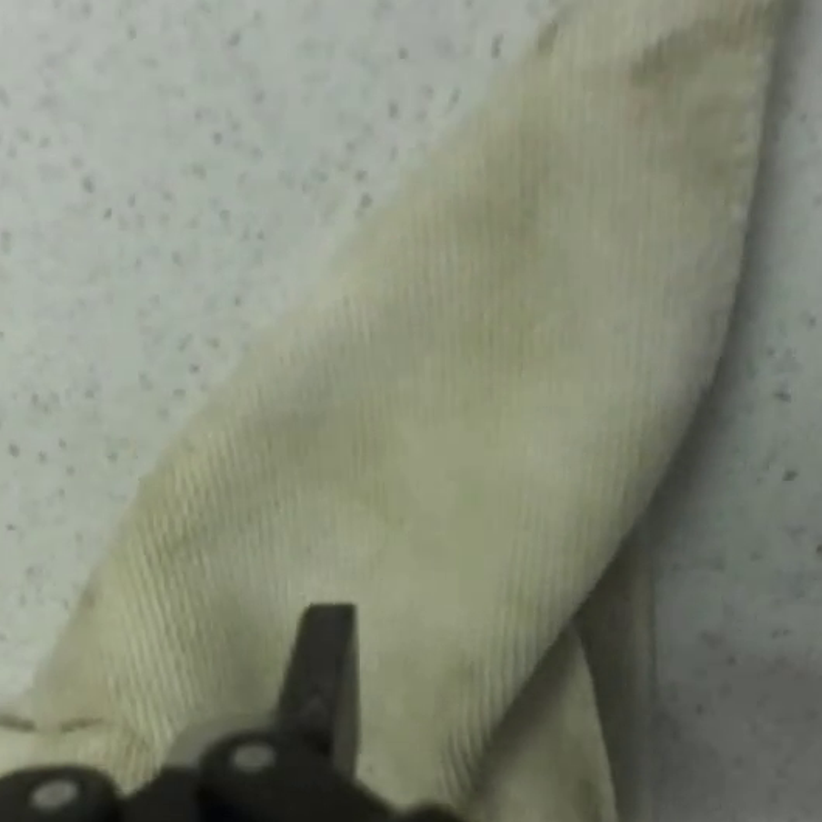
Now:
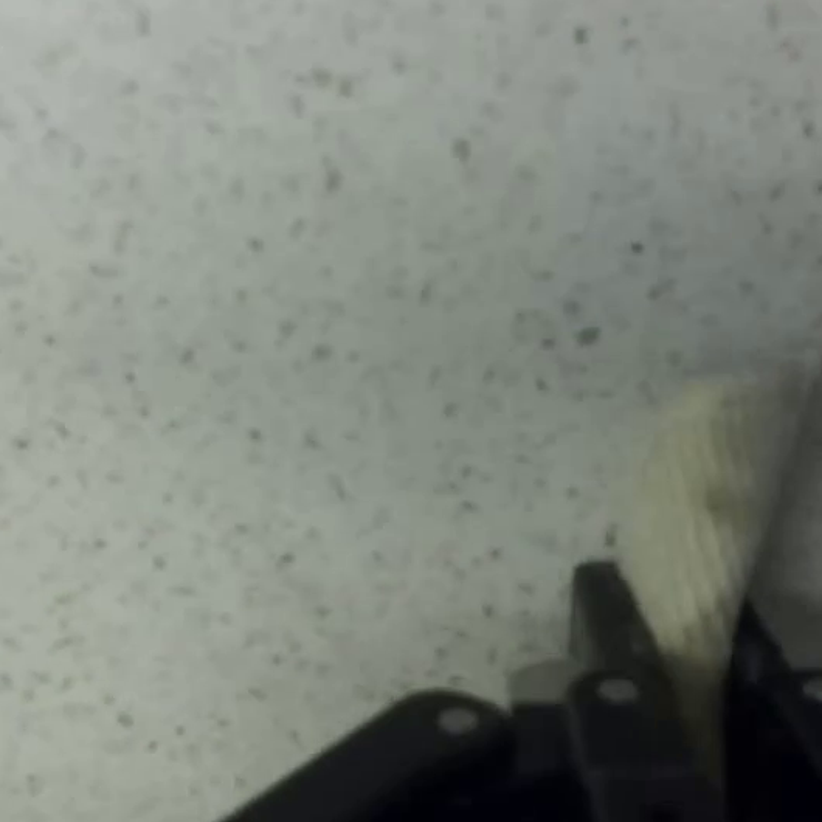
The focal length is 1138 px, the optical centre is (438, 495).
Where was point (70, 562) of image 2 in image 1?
[63, 27]
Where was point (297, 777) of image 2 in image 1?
on the gripper
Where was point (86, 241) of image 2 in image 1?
out of view
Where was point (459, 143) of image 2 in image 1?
out of view
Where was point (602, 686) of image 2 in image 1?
on the gripper
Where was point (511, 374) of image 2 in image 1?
out of view
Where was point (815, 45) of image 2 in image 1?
out of view
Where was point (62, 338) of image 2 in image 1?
out of view
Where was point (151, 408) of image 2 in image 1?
out of view
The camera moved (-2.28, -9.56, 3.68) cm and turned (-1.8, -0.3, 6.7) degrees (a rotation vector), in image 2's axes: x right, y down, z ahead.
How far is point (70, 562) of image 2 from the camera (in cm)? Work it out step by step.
In image 1: (63, 27)
Lens distortion: small
Without the rotation = (63, 27) rotated by (1.8, 0.3, -6.7) degrees = (10, 33)
Parallax in y = 33 − 562 = -529 px
Pixels from centre = 33 − 495 = -462 px
Depth = (focal length × move down − pixels from centre × move ahead) ÷ parallax = (1138 × (-9.56) − (-462) × 3.68) ÷ (-529) = (-10879.28 − (-1700.16)) ÷ (-529) = -9179.12 ÷ (-529) = 17.4 cm
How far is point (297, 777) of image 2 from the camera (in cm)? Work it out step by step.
In image 1: it moves with the camera, so can't triangulate
Depth ≈ 11.1 cm
